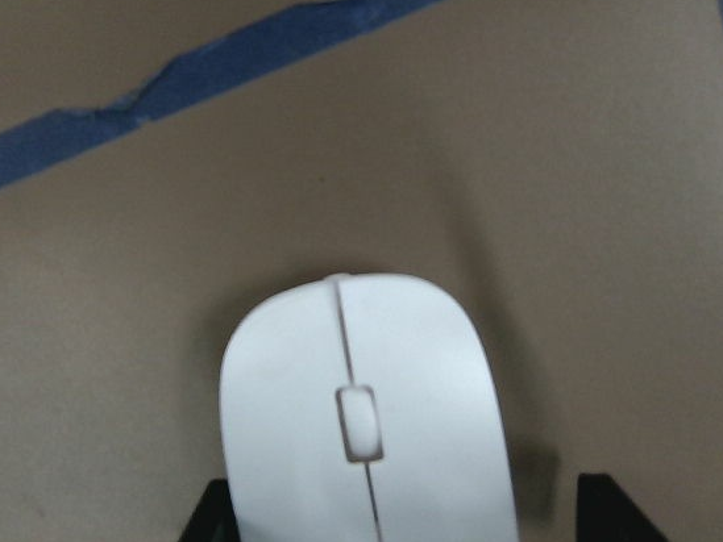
* **distance from the spot at (145, 397) to the spot at (182, 333) (mm):** 18
* **Distance (the spot at (154, 359), the spot at (34, 362)) (mm):** 27
* **Distance (the spot at (358, 44), the spot at (261, 508)) (mm):** 96
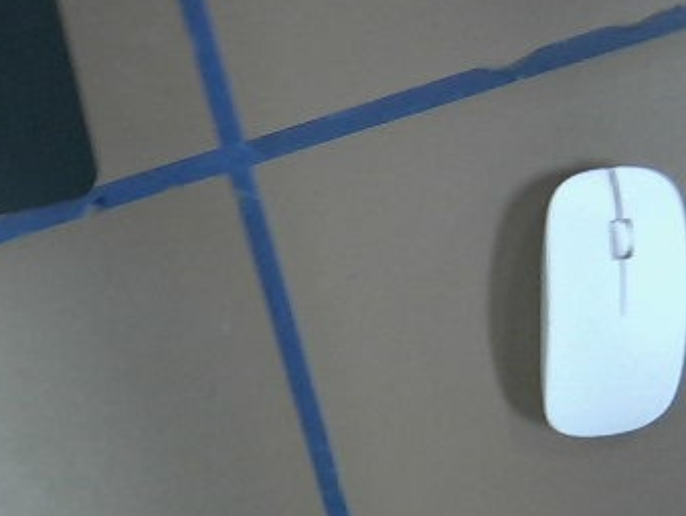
* **distance from the spot at (148, 367) to the spot at (498, 488) (mm):** 164
* **Distance (the spot at (284, 92), the spot at (369, 49)) (mm):** 37
* **Distance (the spot at (470, 450), the spot at (274, 13)) (mm):** 202
